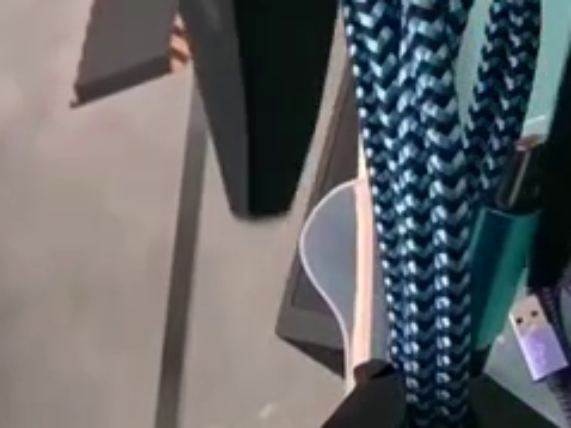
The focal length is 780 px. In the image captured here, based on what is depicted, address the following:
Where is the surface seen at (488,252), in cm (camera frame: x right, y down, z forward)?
(2.6, 0.5, 9.7)

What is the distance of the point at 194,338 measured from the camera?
166.0cm

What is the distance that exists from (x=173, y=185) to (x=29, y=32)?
1.091 meters

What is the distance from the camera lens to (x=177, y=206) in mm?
1840

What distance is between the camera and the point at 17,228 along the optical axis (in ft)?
7.547

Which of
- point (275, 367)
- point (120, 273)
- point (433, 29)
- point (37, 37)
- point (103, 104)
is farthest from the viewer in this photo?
point (37, 37)

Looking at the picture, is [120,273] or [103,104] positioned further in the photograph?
[103,104]

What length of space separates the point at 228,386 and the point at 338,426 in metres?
1.508

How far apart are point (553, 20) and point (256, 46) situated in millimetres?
259

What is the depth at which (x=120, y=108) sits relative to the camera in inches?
84.20

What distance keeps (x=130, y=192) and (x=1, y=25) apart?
46.90 inches

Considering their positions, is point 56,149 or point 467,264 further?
point 56,149

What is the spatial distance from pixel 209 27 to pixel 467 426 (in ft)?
0.202

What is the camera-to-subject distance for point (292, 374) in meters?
1.452

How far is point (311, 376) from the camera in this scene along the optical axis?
1.421 m

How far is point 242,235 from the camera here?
1.662m

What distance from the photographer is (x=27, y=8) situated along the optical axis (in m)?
2.722

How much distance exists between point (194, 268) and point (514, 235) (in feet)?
5.426

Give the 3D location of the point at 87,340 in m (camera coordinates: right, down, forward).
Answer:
(-0.475, 0.309, 1.909)

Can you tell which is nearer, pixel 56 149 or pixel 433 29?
pixel 433 29

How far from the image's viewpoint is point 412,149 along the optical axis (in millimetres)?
88

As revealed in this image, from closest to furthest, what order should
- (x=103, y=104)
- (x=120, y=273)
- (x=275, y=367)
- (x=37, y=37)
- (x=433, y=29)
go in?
1. (x=433, y=29)
2. (x=275, y=367)
3. (x=120, y=273)
4. (x=103, y=104)
5. (x=37, y=37)

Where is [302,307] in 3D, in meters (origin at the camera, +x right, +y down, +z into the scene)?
(0.020, 0.102, 0.838)
